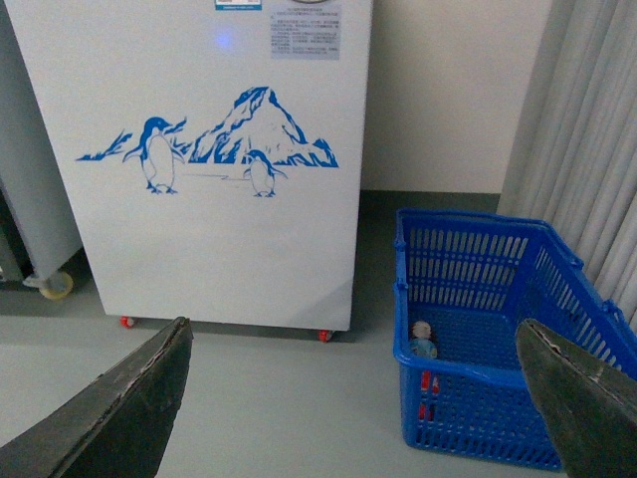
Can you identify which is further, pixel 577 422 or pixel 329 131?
pixel 329 131

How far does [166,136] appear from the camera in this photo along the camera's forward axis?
64.0 centimetres

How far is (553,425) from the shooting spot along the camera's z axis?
0.284ft

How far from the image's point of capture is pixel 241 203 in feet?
2.277

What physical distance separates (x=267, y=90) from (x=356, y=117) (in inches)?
5.57

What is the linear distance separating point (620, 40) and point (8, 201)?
1.128m

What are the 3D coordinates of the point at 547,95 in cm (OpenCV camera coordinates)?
(54.0, -35.1, 92.5)

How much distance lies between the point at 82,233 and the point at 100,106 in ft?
0.862

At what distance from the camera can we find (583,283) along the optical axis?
2.139 feet

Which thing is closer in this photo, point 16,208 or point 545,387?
point 545,387

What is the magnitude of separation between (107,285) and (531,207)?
3.353ft

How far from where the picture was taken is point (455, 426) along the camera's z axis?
0.622m

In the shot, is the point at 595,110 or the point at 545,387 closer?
the point at 545,387

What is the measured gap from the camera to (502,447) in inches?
24.71

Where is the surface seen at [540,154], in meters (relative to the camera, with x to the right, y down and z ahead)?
(0.543, -0.218, 0.961)

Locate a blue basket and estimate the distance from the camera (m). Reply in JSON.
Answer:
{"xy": [479, 417], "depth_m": 0.603}

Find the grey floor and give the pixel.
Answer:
(279, 399)

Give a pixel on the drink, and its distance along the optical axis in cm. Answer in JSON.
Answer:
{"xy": [423, 344], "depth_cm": 80.5}

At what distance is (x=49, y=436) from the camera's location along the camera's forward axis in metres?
0.063

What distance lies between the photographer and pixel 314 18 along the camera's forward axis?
54.7 centimetres
